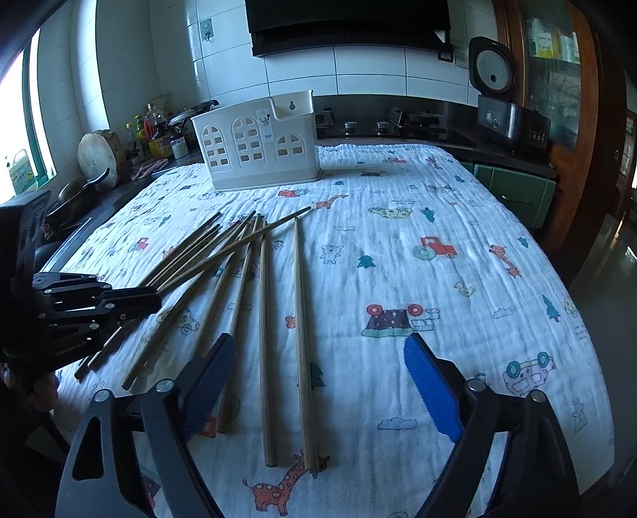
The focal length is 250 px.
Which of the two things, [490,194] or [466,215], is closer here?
[466,215]

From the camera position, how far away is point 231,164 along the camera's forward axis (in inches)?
13.76

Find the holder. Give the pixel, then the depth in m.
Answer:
(259, 148), 0.326 m

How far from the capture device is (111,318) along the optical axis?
0.126 meters

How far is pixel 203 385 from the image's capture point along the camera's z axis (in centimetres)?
7.6

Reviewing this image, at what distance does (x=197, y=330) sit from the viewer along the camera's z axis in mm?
171

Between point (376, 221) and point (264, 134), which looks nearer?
point (376, 221)

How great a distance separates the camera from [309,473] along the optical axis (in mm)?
96

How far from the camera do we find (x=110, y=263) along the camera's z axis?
265 millimetres

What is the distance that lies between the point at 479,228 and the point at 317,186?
22.7 cm

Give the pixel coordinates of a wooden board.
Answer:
[100, 154]

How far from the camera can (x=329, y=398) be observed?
127 mm

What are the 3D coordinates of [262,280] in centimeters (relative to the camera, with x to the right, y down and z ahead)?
(-4.5, 0.8, 20.0)

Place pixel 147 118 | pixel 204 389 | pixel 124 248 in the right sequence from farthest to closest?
1. pixel 147 118
2. pixel 124 248
3. pixel 204 389

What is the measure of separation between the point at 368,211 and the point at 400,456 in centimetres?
24.1

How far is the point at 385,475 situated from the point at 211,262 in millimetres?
223

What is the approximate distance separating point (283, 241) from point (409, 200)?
0.166 metres

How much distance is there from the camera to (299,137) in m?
0.315

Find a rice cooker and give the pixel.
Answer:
(494, 80)

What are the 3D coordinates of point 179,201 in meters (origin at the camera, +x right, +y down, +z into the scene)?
(-0.255, -0.129, 0.390)
